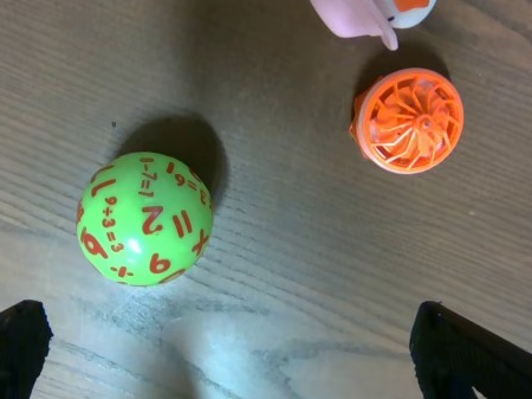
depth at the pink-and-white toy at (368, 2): 16.1 cm.
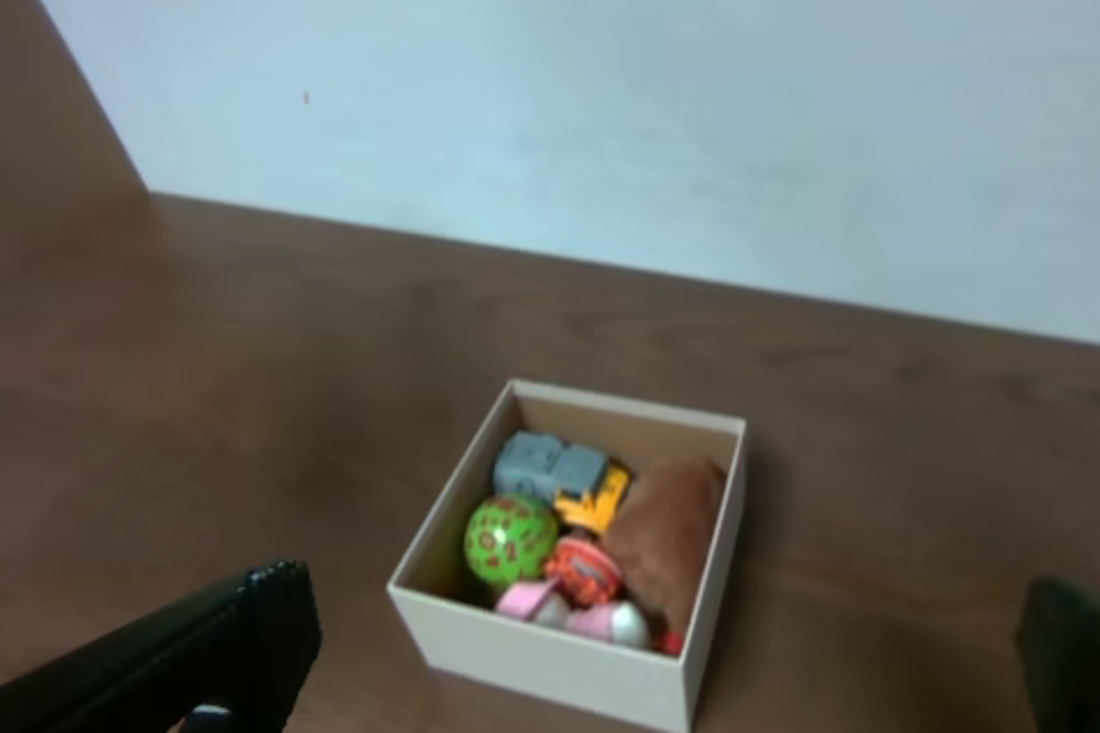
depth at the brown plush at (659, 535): 49.8 cm.
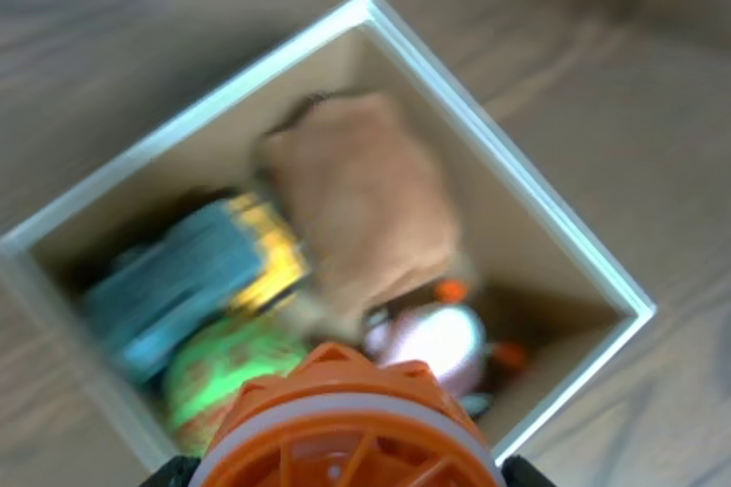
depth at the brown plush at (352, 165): 23.6 cm.
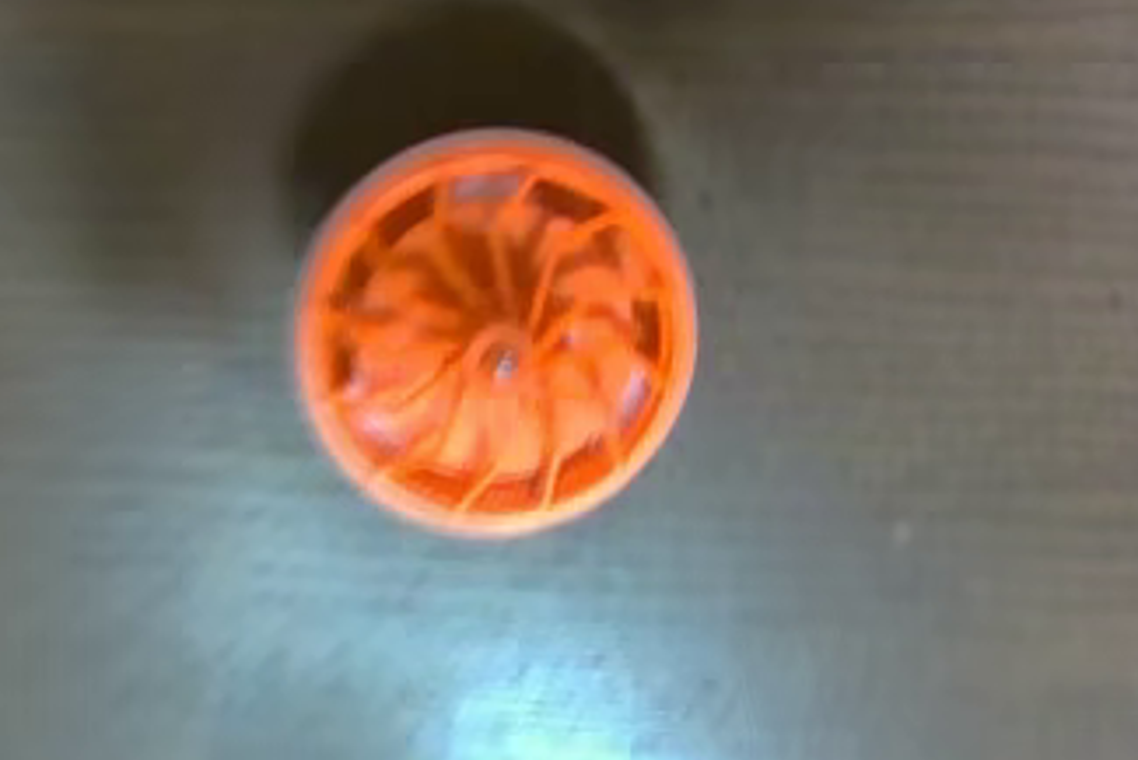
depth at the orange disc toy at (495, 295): 14.1 cm.
